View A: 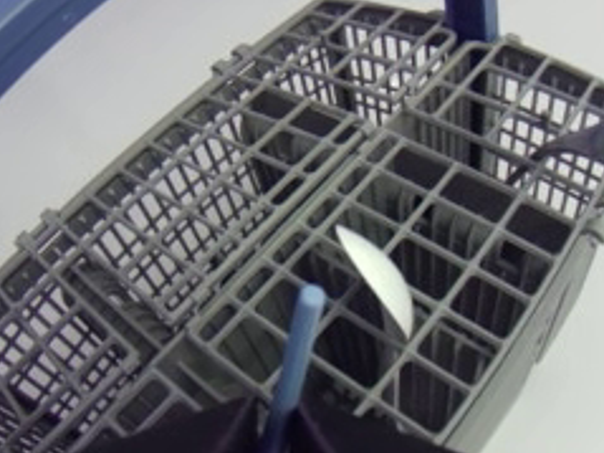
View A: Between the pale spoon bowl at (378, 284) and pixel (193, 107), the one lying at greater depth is pixel (193, 107).
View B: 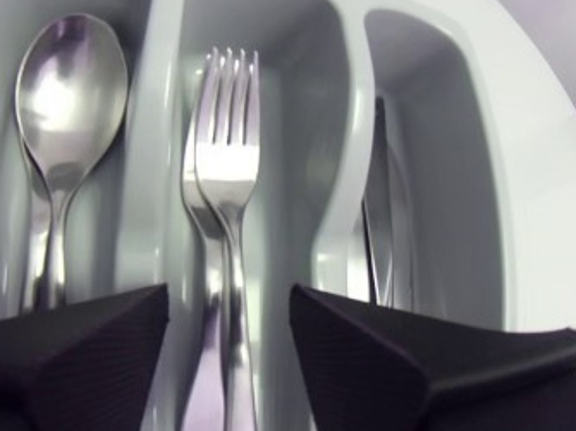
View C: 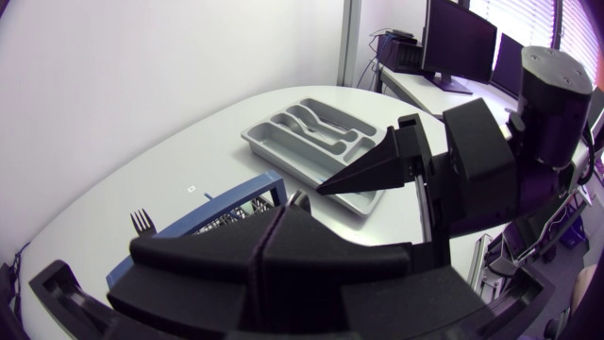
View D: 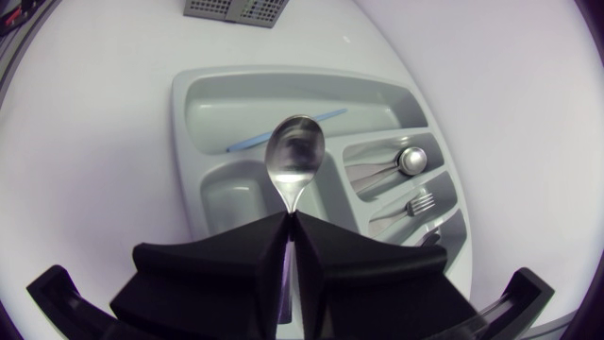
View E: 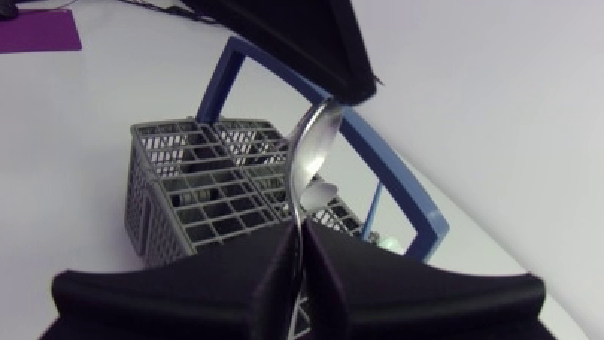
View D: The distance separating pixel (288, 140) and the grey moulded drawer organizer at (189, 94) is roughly 108 mm.
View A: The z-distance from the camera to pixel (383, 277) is 121 mm.
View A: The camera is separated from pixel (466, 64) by 197 mm.
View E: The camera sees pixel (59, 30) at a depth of 530 mm.
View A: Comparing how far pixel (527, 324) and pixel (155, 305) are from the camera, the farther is pixel (155, 305).
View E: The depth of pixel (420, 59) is 673 mm.
